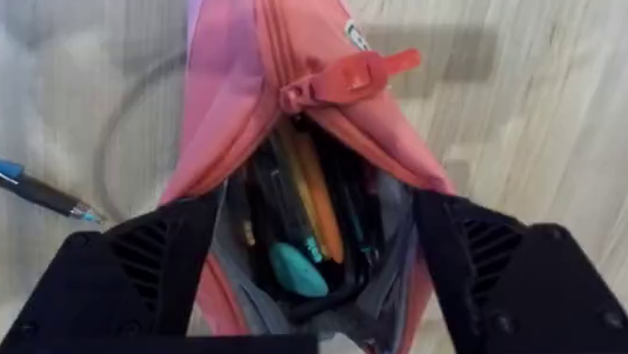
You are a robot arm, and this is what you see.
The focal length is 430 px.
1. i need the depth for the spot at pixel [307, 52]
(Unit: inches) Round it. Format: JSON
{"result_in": 7}
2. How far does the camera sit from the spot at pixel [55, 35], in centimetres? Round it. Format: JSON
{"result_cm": 24}
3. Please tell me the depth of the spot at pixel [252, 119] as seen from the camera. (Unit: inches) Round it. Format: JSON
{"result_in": 7}
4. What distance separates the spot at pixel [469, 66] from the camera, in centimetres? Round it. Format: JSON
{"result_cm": 25}
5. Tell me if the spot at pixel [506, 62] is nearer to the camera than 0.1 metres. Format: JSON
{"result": false}
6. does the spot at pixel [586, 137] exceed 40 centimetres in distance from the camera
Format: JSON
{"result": false}
